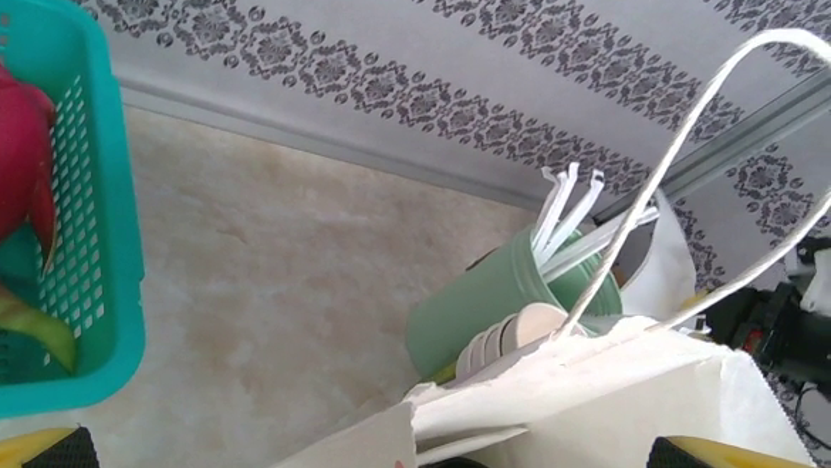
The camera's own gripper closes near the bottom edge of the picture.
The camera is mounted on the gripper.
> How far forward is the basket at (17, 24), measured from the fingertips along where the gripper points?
30.1 centimeters.
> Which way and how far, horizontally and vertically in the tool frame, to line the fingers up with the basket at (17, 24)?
22.0 centimeters left, 5.0 centimeters up.
